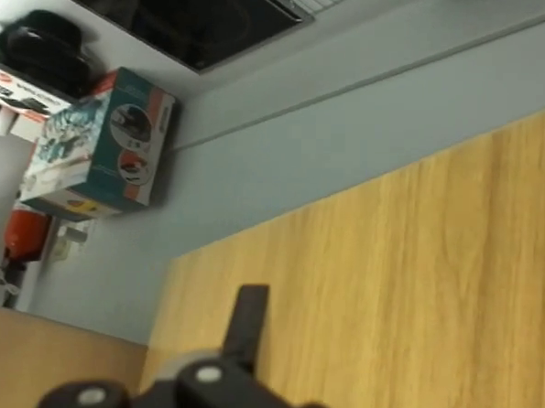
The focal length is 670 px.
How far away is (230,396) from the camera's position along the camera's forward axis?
0.11m

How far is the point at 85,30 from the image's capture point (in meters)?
1.27

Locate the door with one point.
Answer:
(463,229)

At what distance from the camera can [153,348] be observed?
19.04 inches

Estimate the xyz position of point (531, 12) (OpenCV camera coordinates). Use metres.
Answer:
(0.316, -0.234, 0.804)

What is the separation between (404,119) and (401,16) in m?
0.17

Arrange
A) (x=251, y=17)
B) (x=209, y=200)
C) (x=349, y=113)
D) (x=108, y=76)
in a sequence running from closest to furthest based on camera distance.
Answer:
1. (x=349, y=113)
2. (x=251, y=17)
3. (x=209, y=200)
4. (x=108, y=76)

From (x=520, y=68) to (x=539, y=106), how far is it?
6.1cm

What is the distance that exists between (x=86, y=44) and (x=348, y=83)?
1.861 feet

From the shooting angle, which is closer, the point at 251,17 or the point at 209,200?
the point at 251,17

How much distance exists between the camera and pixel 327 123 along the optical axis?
1.04 metres

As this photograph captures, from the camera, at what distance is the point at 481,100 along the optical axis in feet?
2.71

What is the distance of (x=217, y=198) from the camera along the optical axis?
3.988ft

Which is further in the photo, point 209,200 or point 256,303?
point 209,200

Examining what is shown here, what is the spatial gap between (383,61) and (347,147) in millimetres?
137

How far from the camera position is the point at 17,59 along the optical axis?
1.32m

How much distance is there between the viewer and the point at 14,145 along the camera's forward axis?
1.85 meters

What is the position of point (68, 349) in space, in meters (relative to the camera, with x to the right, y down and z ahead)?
(-0.129, 0.093, 0.436)
